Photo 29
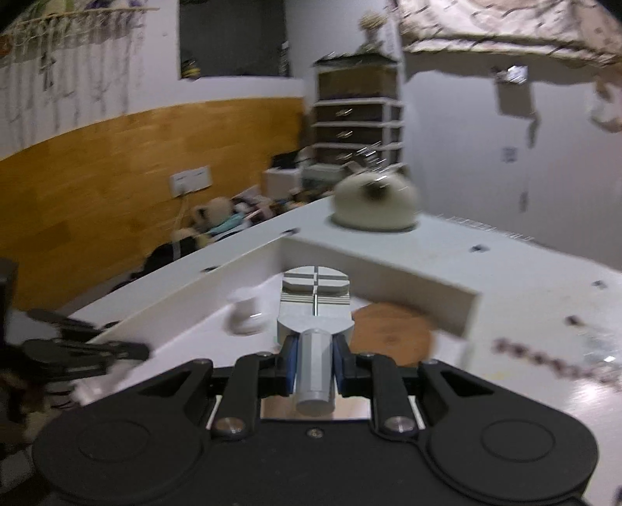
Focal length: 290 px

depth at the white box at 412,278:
30.4 cm
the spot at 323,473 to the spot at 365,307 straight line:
28.1 cm
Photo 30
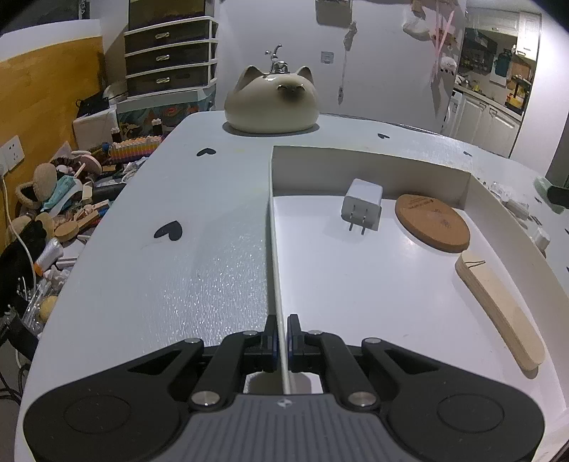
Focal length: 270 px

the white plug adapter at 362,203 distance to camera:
24.2 cm
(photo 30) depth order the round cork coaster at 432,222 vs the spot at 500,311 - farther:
The round cork coaster at 432,222
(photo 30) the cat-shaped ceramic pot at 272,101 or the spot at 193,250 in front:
The spot at 193,250
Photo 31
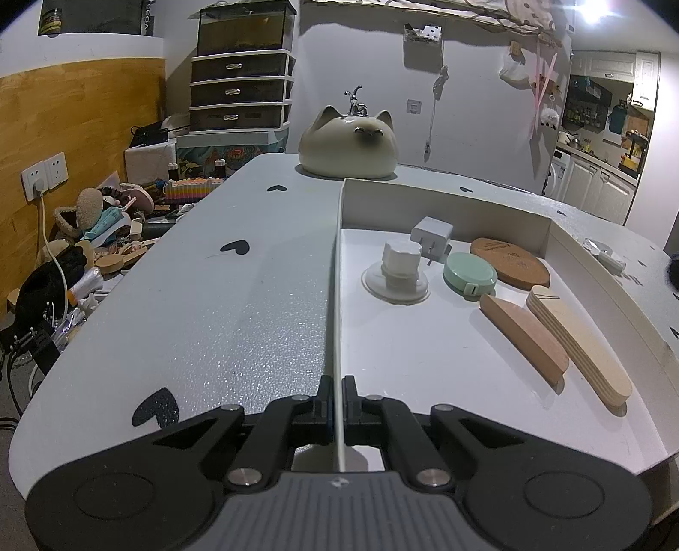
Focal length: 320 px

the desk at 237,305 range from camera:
22.3 cm
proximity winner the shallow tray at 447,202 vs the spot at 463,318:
The spot at 463,318
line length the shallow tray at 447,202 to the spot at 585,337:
20.7 cm
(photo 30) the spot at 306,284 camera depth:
19.9 cm
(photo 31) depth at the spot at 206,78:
85.5 cm
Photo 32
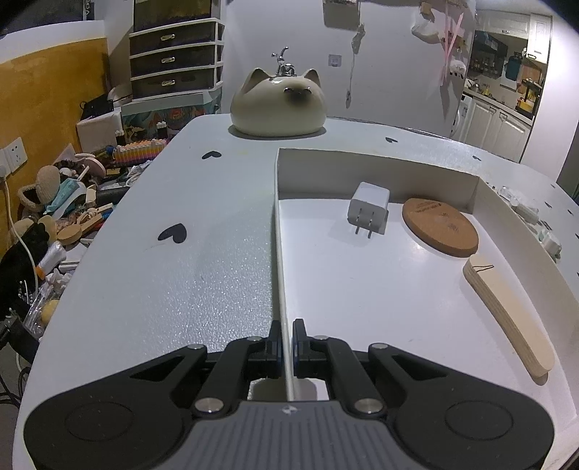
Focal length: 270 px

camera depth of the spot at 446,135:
110.7 cm
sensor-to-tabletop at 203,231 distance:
24.0 cm
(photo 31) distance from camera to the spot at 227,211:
36.6 cm
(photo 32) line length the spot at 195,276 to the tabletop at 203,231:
5.5 cm
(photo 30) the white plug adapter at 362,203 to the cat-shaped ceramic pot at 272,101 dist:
26.0 cm
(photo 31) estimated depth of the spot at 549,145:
110.5 cm
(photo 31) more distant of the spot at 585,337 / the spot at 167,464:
The spot at 585,337
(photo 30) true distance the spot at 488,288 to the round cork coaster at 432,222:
9.9 cm
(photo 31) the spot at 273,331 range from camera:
20.4 cm
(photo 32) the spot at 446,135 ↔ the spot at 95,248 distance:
148.8 cm
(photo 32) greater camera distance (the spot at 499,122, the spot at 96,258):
The spot at 499,122
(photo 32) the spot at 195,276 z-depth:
20.1 cm
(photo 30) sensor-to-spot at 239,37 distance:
79.7 cm
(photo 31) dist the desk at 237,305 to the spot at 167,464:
17.4 cm
